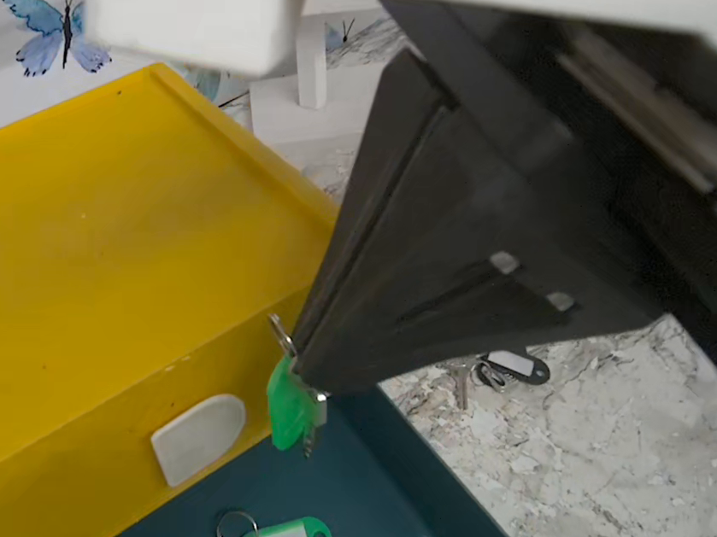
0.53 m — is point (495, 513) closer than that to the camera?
yes
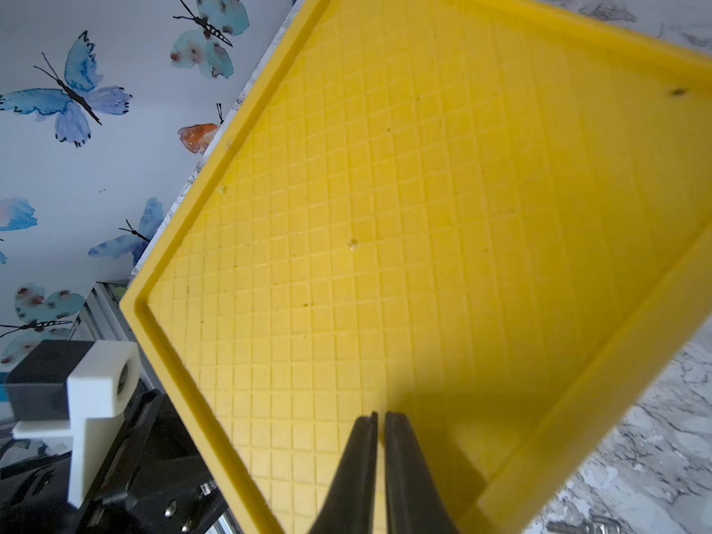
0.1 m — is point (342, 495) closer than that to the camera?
yes
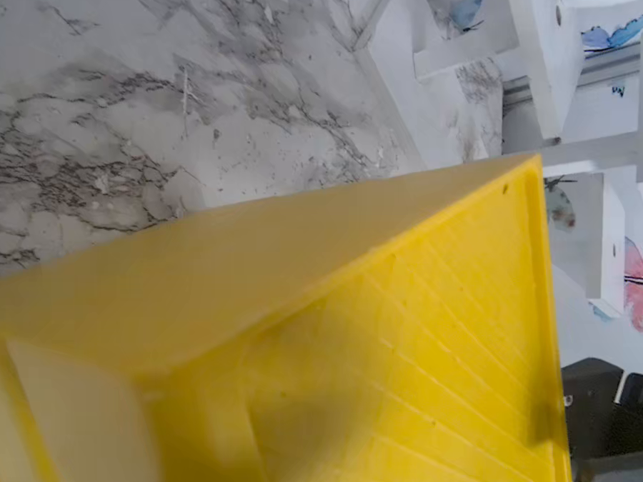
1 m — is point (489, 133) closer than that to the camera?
yes
